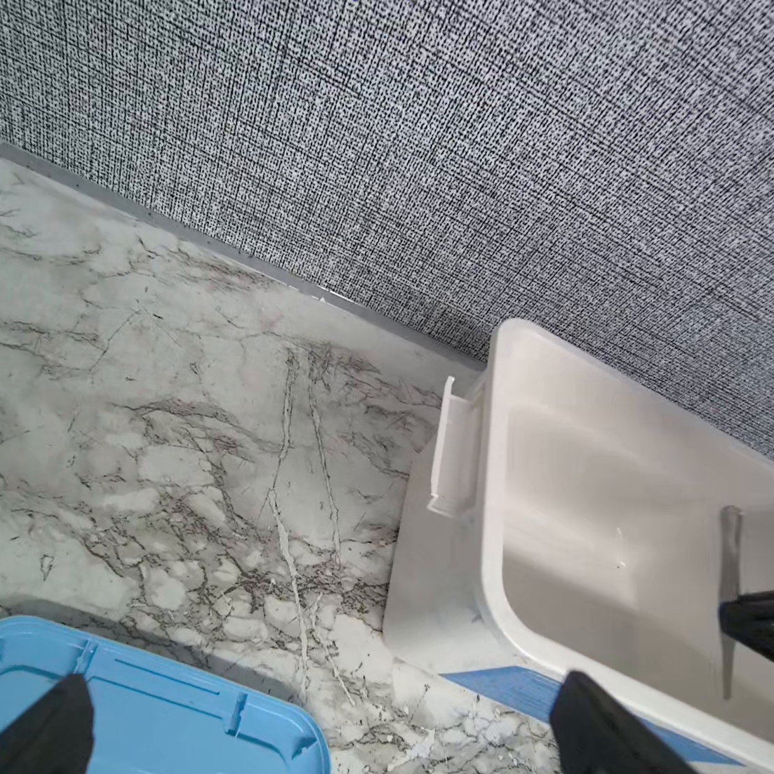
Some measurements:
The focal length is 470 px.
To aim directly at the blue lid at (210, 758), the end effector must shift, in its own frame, down.
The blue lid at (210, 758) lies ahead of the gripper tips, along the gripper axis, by 0.121 m.
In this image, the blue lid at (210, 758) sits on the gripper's left.
